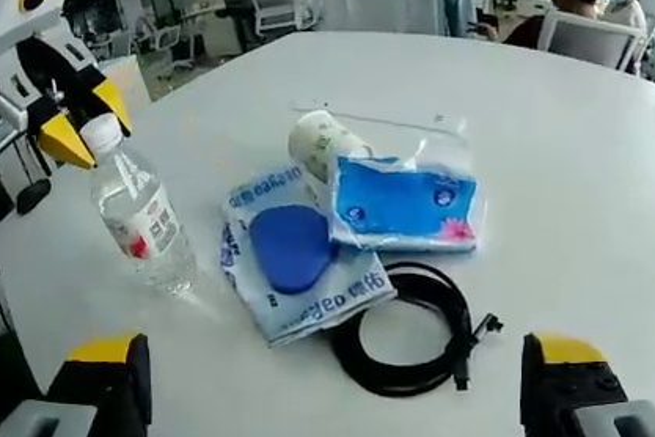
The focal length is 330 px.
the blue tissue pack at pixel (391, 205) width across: 0.079 meters
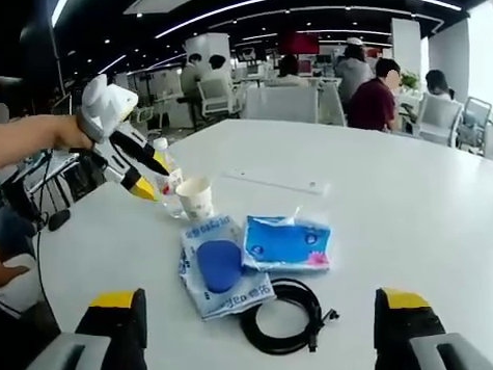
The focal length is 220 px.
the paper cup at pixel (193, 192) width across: 0.060 meters
